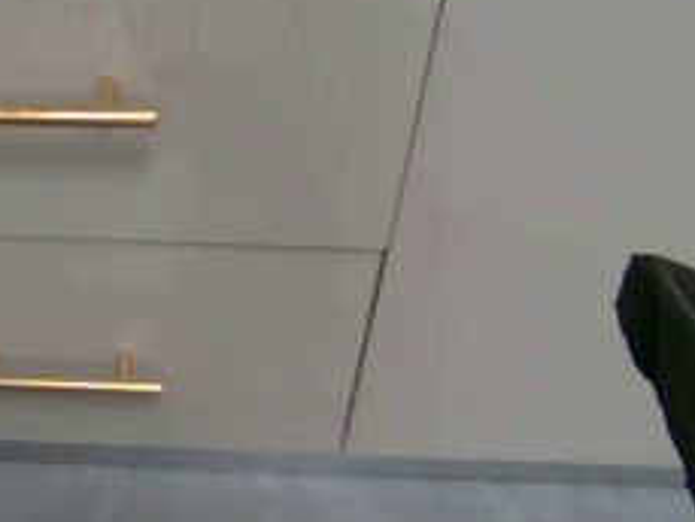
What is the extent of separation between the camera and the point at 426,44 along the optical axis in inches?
20.24

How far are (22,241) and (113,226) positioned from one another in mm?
59

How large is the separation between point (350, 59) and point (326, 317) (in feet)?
0.68

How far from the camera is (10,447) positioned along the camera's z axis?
76.4cm

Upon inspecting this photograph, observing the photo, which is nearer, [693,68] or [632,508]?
[693,68]

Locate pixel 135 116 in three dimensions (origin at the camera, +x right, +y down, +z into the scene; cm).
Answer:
(-11.1, -7.5, 50.7)

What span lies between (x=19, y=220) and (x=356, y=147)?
0.670ft

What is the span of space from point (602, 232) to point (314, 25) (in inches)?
9.24

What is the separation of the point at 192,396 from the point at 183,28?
0.32 meters

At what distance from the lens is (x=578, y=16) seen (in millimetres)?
512

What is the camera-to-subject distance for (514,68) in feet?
1.75

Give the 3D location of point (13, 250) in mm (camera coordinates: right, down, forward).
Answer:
(-208, -7, 597)

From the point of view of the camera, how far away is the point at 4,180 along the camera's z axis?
55.3 centimetres

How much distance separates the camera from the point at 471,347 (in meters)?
0.70

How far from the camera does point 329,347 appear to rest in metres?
0.69

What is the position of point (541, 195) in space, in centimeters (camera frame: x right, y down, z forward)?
(10.9, -3.7, 60.3)

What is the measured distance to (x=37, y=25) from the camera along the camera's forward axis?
480 millimetres

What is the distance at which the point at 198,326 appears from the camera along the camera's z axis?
66.5cm

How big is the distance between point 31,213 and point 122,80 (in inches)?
4.57

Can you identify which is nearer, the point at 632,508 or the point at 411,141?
the point at 411,141
